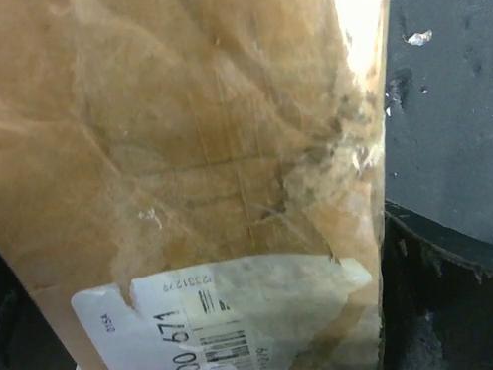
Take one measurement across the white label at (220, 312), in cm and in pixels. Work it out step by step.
Real span ≈ 5.5 cm
Opposite edges: (76, 312), (340, 312)
Span in pixels = 340 - 76 = 264 px
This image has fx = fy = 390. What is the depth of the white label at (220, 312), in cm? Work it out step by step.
Distance from the camera = focal length × real span / span in pixels = 390 × 5.5 / 264 = 8.1 cm
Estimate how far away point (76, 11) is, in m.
0.059
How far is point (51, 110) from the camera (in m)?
0.064
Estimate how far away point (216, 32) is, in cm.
6.2
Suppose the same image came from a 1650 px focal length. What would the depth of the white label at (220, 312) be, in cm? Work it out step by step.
Distance from the camera = focal length × real span / span in pixels = 1650 × 5.5 / 264 = 34.4 cm
